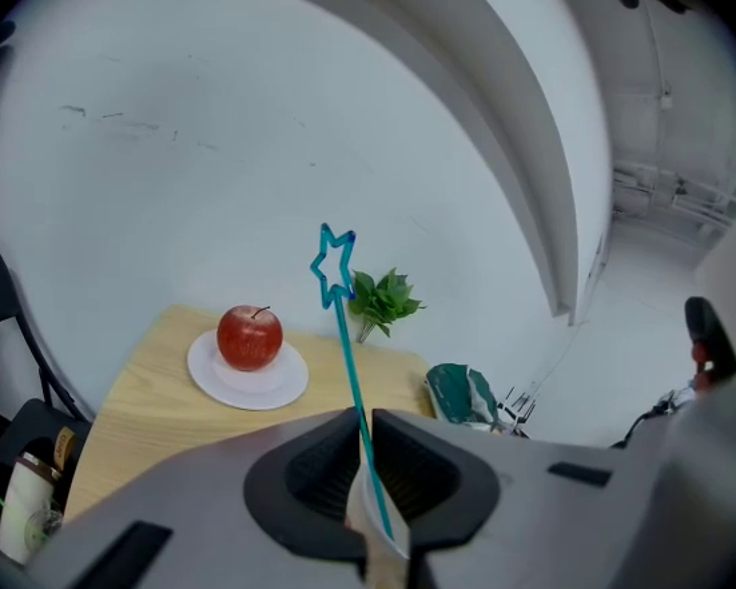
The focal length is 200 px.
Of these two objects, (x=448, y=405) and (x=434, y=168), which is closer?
(x=448, y=405)

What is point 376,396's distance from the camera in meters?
0.319

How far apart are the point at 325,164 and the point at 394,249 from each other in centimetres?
22.5

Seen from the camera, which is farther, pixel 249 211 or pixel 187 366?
pixel 249 211

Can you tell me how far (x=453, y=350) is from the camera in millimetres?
742

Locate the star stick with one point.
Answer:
(346,369)

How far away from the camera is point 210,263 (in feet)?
0.954

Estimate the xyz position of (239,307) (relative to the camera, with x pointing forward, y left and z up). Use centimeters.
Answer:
(22.9, 16.2, -1.5)

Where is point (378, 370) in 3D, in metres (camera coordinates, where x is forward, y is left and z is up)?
(0.409, -0.023, -0.162)

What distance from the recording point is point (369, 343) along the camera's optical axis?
0.518 m

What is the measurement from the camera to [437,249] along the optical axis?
20.12 inches

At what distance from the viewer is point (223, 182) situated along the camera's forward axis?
259 millimetres

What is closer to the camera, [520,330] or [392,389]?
[392,389]

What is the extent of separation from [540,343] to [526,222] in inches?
62.45

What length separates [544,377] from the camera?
183.5 centimetres

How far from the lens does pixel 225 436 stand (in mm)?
140

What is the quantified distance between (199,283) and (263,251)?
0.128m

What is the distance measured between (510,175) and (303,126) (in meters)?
0.659
